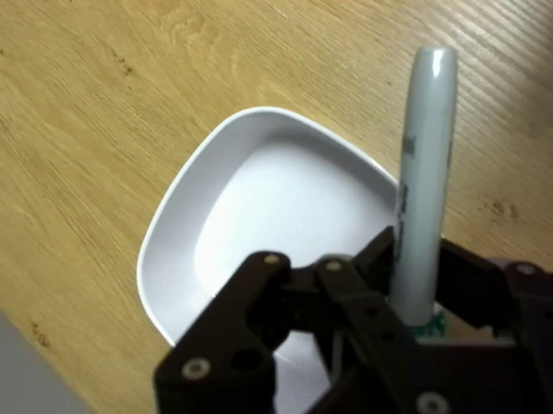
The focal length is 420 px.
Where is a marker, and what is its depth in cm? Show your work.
Location: (424, 184)
Edge pixels: (398, 191), (446, 193)
Apparent span = sqrt((446 - 398)^2 + (193 - 191)^2) = 48 px
Physical span ≈ 1.5 cm
Distance = focal length * physical span / apparent span = 420 * 1.5 / 48 = 13.1 cm
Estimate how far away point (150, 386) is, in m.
0.08
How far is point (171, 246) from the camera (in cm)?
31.6
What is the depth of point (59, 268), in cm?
38.3
